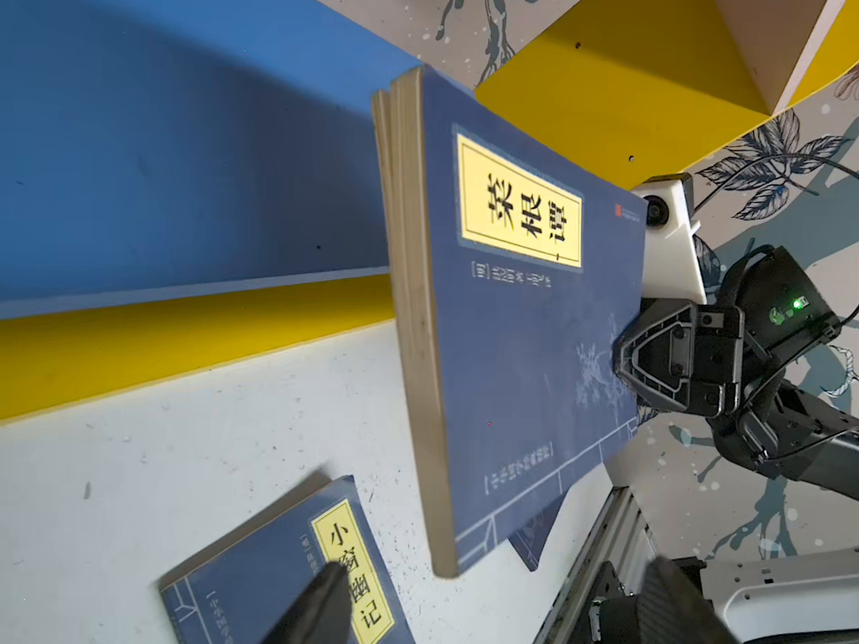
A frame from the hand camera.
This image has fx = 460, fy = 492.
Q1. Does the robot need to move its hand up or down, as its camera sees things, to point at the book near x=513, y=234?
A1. up

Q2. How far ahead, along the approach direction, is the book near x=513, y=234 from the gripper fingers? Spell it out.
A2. ten centimetres

